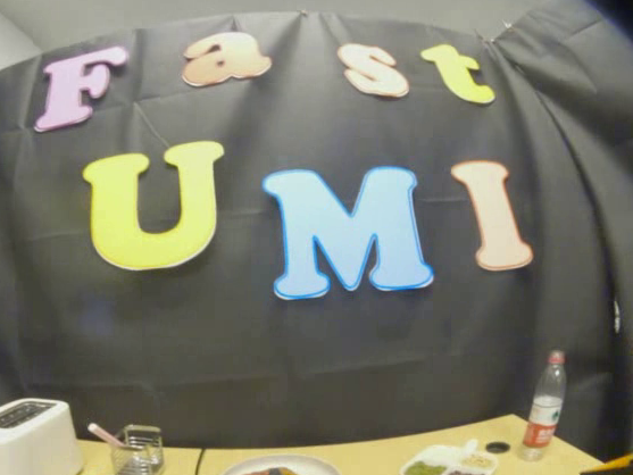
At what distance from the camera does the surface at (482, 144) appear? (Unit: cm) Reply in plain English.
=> The range from the camera to the surface at (482, 144) is 93.8 centimeters.
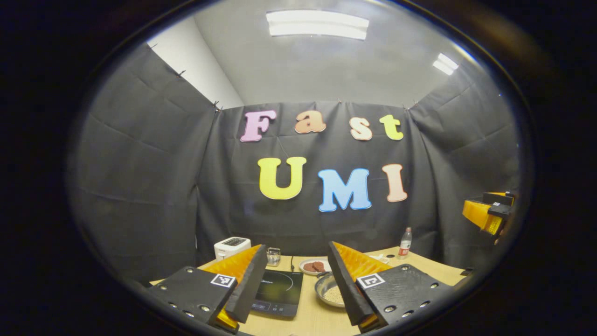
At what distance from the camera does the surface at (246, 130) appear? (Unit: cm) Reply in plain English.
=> The range from the camera to the surface at (246, 130) is 121.3 centimeters.
